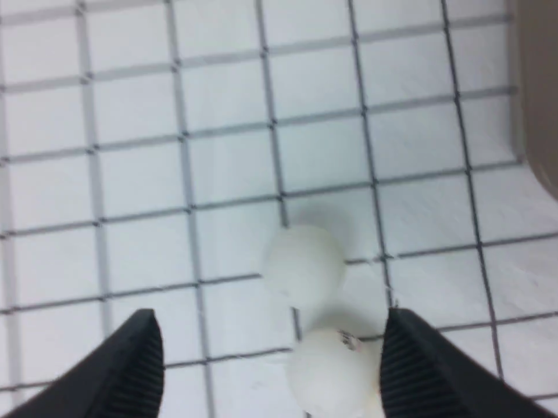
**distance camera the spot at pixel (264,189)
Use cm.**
27.7 centimetres, roughly.

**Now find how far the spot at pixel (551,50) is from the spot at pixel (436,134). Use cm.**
Roughly 7.4 centimetres.

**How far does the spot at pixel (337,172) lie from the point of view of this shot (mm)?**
The depth is 278 millimetres.

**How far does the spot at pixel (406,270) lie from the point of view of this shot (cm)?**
Close to 27.2 centimetres.

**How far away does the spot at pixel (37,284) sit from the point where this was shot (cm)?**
Around 27.3 centimetres.

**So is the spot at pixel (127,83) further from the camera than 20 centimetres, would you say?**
Yes.

